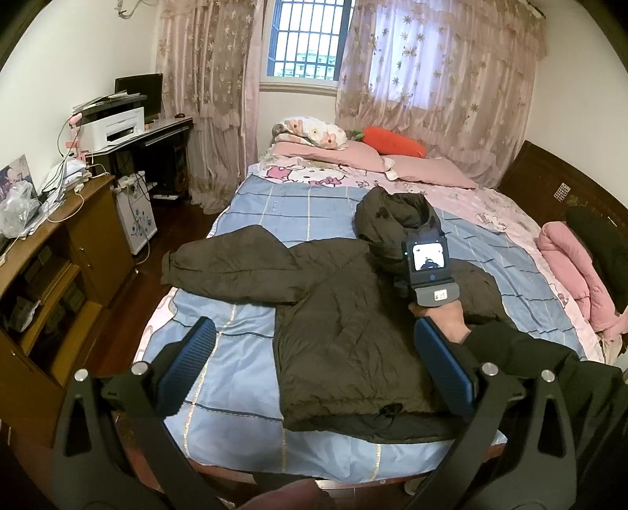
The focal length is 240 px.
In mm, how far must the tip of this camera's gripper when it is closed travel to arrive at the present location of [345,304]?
385

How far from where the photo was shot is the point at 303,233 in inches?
29.13

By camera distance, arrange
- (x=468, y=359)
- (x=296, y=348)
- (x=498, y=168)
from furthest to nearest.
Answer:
(x=498, y=168), (x=296, y=348), (x=468, y=359)

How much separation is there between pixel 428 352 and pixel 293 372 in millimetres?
297

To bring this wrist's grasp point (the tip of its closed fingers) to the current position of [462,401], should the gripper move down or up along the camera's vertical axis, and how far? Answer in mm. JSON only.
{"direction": "down", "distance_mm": 18}

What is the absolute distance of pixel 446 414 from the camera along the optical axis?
0.30 m

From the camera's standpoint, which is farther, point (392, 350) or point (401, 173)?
point (401, 173)

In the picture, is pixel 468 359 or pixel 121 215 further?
pixel 121 215

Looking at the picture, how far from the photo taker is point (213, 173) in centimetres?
169.2

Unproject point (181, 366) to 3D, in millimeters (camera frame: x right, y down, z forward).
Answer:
(-52, 46, 76)

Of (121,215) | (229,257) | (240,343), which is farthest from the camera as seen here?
(121,215)

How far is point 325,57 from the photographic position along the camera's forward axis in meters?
1.39

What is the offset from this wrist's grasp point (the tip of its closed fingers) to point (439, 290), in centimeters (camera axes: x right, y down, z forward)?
(20.6, 3.4, 22.7)

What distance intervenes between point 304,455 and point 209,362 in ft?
0.76

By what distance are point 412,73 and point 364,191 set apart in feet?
3.55

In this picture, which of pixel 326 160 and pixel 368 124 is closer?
pixel 326 160

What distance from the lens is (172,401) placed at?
64 millimetres

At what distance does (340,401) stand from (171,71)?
2.16 metres

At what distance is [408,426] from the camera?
0.29 meters

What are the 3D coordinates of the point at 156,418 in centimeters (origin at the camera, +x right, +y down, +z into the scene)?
(-4.6, 4.9, 4.5)

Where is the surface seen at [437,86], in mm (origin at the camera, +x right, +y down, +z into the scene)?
(887, -1174, 1280)

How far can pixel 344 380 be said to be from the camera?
1.068ft

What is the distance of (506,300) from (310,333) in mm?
657

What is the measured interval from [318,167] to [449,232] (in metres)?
0.76

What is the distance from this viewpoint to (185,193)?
1.73m

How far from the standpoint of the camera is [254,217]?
79.0 centimetres

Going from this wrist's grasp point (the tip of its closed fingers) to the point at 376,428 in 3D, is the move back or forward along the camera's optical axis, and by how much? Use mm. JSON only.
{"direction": "forward", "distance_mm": 157}
